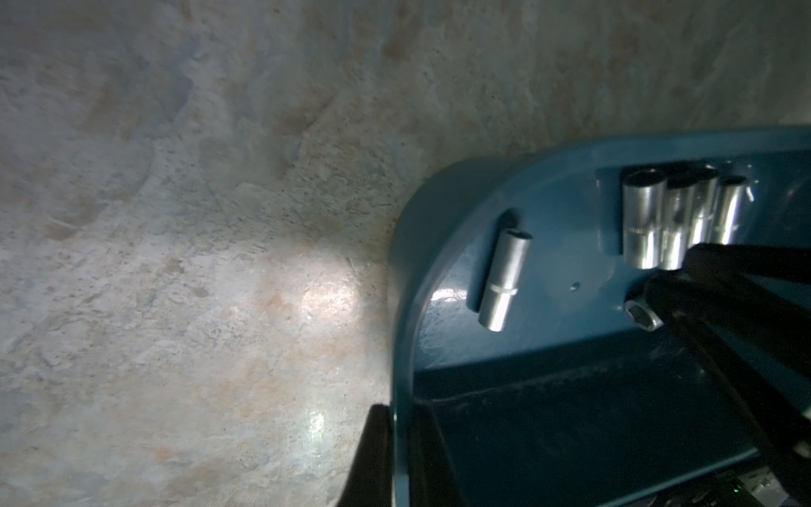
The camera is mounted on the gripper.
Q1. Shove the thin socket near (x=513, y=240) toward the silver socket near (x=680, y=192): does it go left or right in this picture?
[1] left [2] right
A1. 2

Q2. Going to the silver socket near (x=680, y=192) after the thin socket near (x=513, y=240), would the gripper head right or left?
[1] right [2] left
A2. 1

